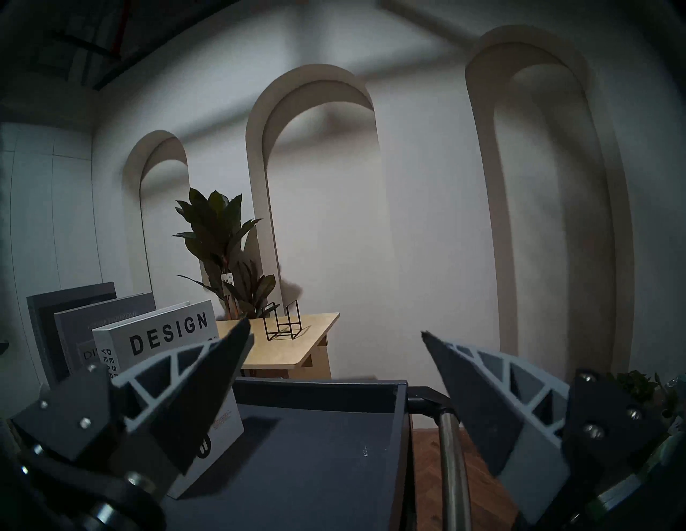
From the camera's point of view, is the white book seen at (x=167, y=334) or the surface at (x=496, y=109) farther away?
My answer is the surface at (x=496, y=109).
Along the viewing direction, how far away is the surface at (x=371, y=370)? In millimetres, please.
Roughly 1663 mm.
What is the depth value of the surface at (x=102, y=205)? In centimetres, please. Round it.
Depth: 195 cm.
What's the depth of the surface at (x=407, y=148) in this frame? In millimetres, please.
1308 mm or so.
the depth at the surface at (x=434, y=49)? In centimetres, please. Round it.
Estimated at 121 cm.
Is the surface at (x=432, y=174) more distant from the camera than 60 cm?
Yes.
